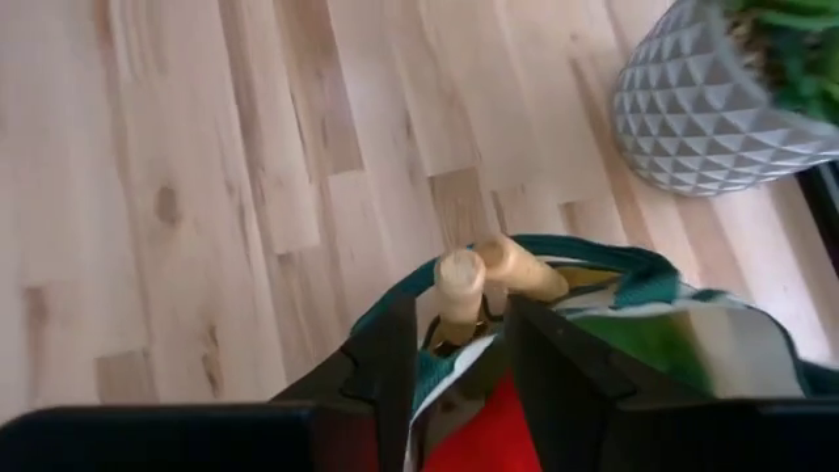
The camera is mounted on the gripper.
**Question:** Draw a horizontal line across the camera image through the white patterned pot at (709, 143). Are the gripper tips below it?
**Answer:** Yes.

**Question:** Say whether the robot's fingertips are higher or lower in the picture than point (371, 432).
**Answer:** Higher.

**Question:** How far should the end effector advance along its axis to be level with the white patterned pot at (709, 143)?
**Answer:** 14.0 centimetres.

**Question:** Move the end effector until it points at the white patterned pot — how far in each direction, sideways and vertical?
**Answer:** 14.4 centimetres right, 2.2 centimetres up.

